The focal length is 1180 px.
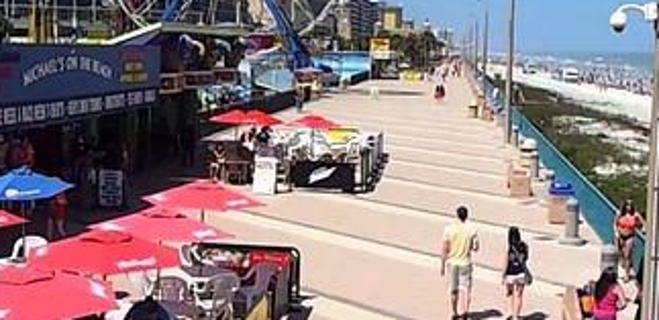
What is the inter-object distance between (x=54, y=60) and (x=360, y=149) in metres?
8.94

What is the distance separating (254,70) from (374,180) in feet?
122

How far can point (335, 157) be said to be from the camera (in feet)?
91.6

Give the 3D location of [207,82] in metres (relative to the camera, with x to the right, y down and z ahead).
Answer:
(-3.60, -2.28, 34.55)

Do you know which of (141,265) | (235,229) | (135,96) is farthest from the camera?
(135,96)

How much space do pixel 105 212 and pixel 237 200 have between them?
23.8 ft

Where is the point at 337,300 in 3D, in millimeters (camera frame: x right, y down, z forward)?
(107, 1865, 15653)

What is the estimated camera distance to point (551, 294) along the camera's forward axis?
656 inches

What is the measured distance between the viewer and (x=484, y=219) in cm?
2405

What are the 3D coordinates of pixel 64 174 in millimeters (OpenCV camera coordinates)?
(-5773, 310, 25576)

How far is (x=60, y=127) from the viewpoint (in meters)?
25.4

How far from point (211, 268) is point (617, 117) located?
63256 mm

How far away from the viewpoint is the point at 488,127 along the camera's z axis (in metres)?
52.0

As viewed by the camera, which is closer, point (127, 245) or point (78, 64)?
point (127, 245)

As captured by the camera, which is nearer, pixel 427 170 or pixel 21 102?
pixel 21 102

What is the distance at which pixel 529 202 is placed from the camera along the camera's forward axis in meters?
26.8

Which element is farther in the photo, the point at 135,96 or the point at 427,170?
the point at 427,170

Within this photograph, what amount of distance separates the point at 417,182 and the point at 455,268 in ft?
52.3

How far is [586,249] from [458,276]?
21.6 feet

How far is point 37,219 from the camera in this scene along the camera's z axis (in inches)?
851

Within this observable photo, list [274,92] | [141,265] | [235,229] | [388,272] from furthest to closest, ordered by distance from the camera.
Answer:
[274,92] > [235,229] > [388,272] > [141,265]

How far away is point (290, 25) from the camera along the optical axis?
6755 centimetres

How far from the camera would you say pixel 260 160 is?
2669 cm
